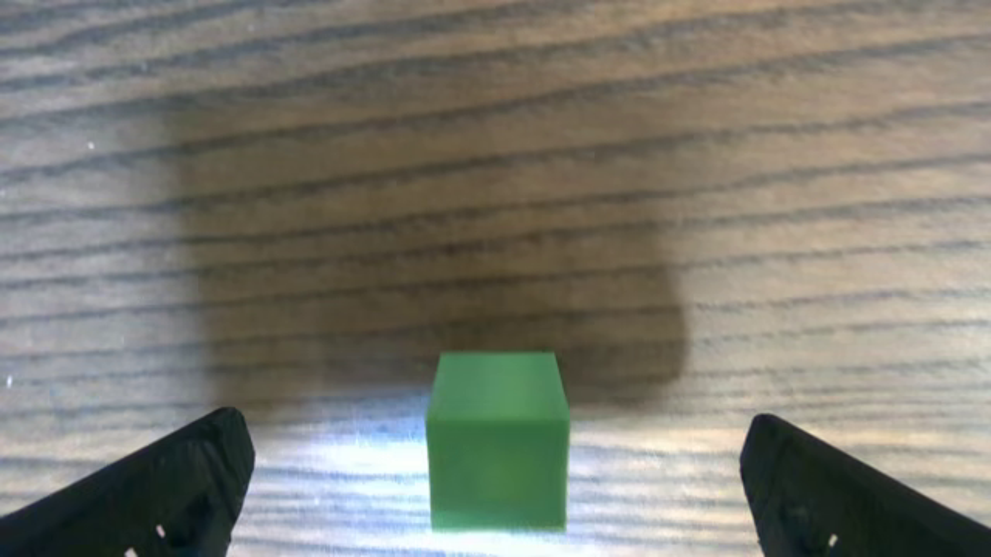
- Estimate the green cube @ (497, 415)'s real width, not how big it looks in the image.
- Approximately 2.6 cm.
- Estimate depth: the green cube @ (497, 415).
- Estimated at 9.5 cm.
